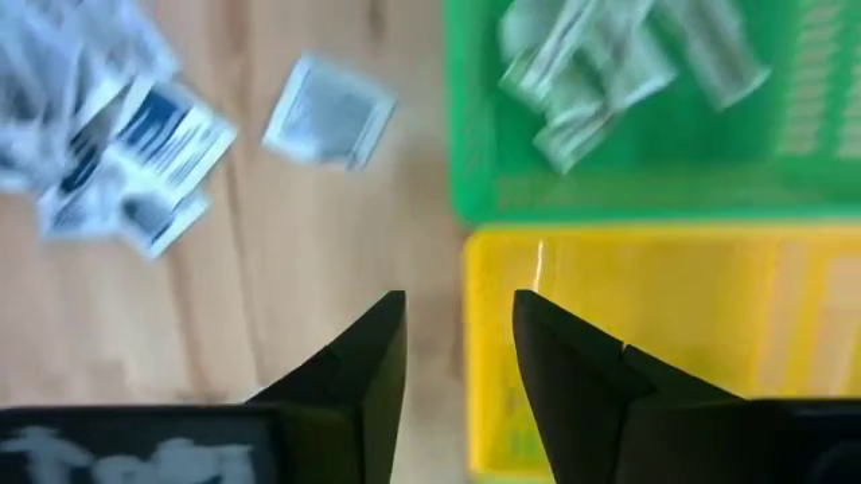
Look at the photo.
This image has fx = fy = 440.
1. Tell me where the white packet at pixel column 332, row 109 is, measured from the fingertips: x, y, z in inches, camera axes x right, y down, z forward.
(-2.2, -3.2, 3.9)
